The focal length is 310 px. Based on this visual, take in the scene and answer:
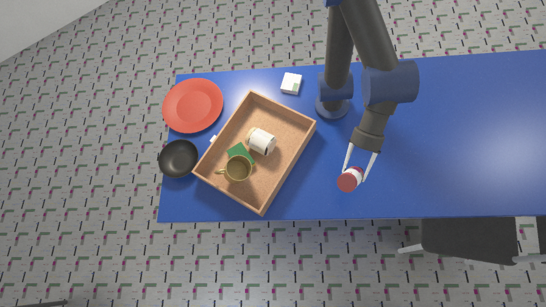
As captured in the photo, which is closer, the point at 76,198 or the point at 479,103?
the point at 479,103

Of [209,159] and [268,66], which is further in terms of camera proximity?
[268,66]

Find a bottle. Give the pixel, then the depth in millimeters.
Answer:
(350, 179), 824 millimeters

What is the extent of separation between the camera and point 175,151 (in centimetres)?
123.1

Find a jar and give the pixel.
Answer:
(261, 141)

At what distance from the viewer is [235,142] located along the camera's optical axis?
1.223 m

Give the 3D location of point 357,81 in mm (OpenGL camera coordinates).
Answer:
(350, 300, -1266)

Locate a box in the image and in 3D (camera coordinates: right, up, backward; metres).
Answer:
[291,83], at (0.077, 0.289, -1.265)

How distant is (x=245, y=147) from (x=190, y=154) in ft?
0.732

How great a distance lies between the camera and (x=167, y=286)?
6.407ft

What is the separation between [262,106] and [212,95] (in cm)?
22.5

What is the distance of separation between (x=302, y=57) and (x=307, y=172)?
157.8cm

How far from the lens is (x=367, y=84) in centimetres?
75.8

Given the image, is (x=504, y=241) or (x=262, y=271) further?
(x=262, y=271)

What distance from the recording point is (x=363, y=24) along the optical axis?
70.1 cm

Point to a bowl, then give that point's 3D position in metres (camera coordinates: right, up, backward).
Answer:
(178, 158), at (-0.380, -0.021, -1.223)

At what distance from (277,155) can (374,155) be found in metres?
0.442

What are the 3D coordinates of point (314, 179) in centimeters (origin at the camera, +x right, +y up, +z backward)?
(15.5, -9.9, -113.6)

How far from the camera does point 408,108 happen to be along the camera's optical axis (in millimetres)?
1197

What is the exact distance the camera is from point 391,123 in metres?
1.182

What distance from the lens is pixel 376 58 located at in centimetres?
72.1
